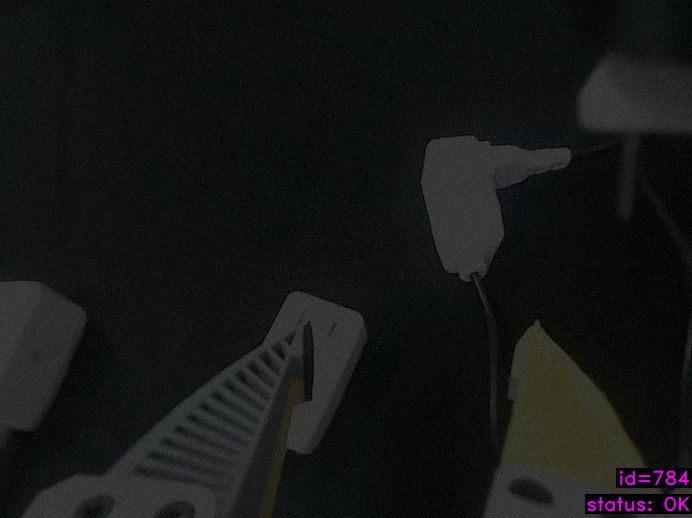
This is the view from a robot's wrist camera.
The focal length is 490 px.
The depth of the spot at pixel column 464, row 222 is 0.188 m.
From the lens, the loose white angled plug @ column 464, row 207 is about 0.189 m away.
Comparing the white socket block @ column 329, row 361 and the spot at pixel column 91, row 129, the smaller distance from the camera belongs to the white socket block @ column 329, row 361.
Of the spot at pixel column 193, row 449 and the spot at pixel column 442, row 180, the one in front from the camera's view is the spot at pixel column 193, row 449.
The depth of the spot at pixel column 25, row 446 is 0.179 m.
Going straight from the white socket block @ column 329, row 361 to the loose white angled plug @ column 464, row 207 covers 0.078 m.
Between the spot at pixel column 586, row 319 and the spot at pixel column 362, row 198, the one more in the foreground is the spot at pixel column 586, row 319.
